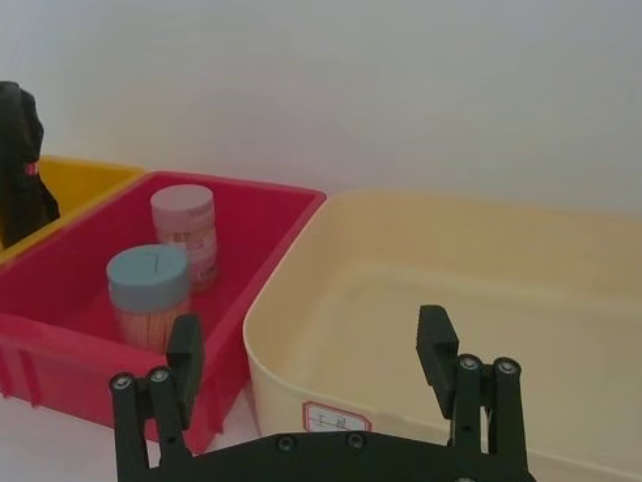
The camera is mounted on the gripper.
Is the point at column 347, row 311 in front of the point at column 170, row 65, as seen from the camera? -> Yes
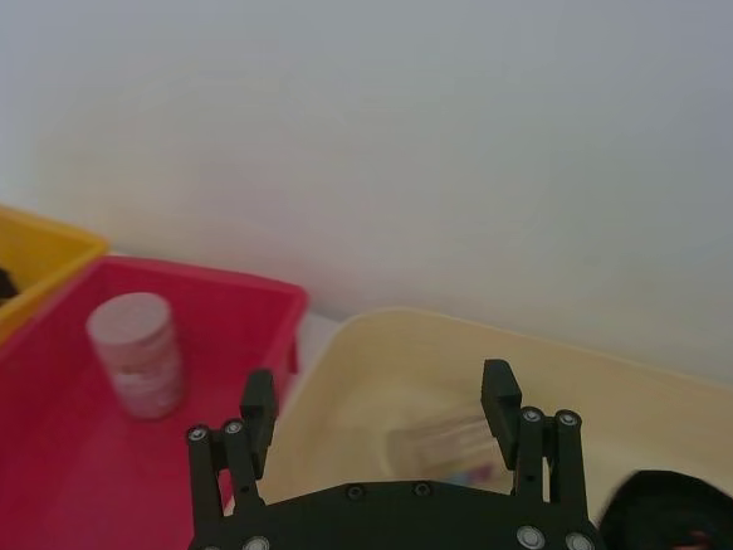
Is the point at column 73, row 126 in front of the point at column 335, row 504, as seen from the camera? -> No
